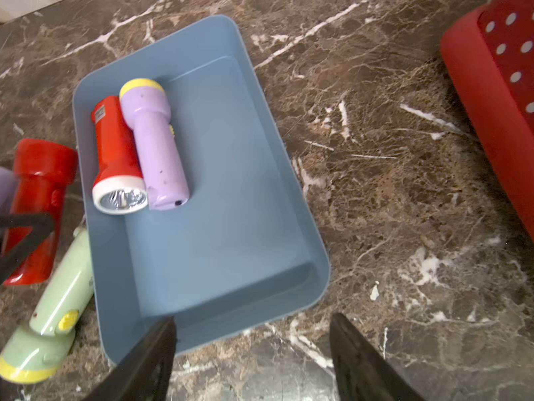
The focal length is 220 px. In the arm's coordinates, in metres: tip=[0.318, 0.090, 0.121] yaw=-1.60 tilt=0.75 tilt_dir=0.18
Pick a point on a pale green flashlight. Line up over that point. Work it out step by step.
Pale green flashlight: at (33, 354)
Spot straight below the gripper: (276, 294)
Error right in the picture: about -0.197 m
Error up in the picture: about -0.044 m
Picture right, in the arm's axes = (cos(yaw), sin(yaw)) = (cos(-1.60), sin(-1.60)) = (-0.029, -1.000)
Picture up, in the arm's axes = (-sin(yaw), cos(yaw)) = (1.000, -0.029)
Move = error right * picture right + error up * picture up = -0.197 * (-0.029, -1.000) + (-0.044) * (1.000, -0.029) = (-0.038, 0.198) m
New position = tip + move = (0.318, 0.090) + (-0.038, 0.198) = (0.280, 0.288) m
Distance to move = sqrt((-0.038)^2 + 0.198^2) = 0.202 m
Lined up before moving (within 0.02 m)? 0.202 >= 0.02, so no
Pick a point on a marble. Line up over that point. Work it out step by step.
Marble: at (443, 286)
Spot straight below the gripper: (276, 294)
Error right in the picture: about 0.135 m
Error up in the picture: about 0.009 m
Picture right, in the arm's axes = (cos(yaw), sin(yaw)) = (cos(-1.60), sin(-1.60)) = (-0.029, -1.000)
Picture up, in the arm's axes = (-sin(yaw), cos(yaw)) = (1.000, -0.029)
Move = error right * picture right + error up * picture up = 0.135 * (-0.029, -1.000) + 0.009 * (1.000, -0.029) = (0.005, -0.135) m
New position = tip + move = (0.318, 0.090) + (0.005, -0.135) = (0.323, -0.045) m
Distance to move = sqrt(0.005^2 + (-0.135)^2) = 0.135 m
Lined up before moving (within 0.02 m)? 0.135 >= 0.02, so no
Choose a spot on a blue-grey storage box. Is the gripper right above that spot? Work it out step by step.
Blue-grey storage box: at (223, 262)
Spot straight below the gripper: (276, 294)
Error right in the picture: about -0.050 m
Error up in the picture: about 0.026 m
Picture right, in the arm's axes = (cos(yaw), sin(yaw)) = (cos(-1.60), sin(-1.60)) = (-0.029, -1.000)
Picture up, in the arm's axes = (-sin(yaw), cos(yaw)) = (1.000, -0.029)
Move = error right * picture right + error up * picture up = -0.050 * (-0.029, -1.000) + 0.026 * (1.000, -0.029) = (0.027, 0.049) m
New position = tip + move = (0.318, 0.090) + (0.027, 0.049) = (0.345, 0.139) m
Distance to move = sqrt(0.027^2 + 0.049^2) = 0.056 m
Lined up (within 0.02 m)? 0.056 >= 0.02, so no
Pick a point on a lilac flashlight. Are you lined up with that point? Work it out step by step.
Lilac flashlight: at (143, 96)
Spot straight below the gripper: (276, 294)
Error right in the picture: about -0.120 m
Error up in the picture: about 0.169 m
Picture right, in the arm's axes = (cos(yaw), sin(yaw)) = (cos(-1.60), sin(-1.60)) = (-0.029, -1.000)
Picture up, in the arm's axes = (-sin(yaw), cos(yaw)) = (1.000, -0.029)
Move = error right * picture right + error up * picture up = -0.120 * (-0.029, -1.000) + 0.169 * (1.000, -0.029) = (0.172, 0.115) m
New position = tip + move = (0.318, 0.090) + (0.172, 0.115) = (0.490, 0.205) m
Distance to move = sqrt(0.172^2 + 0.115^2) = 0.207 m
Lined up (within 0.02 m)? 0.207 >= 0.02, so no
